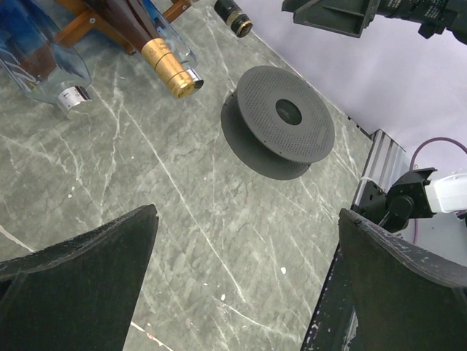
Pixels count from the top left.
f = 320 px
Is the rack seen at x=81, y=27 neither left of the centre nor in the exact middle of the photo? no
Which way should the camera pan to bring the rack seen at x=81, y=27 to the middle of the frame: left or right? left
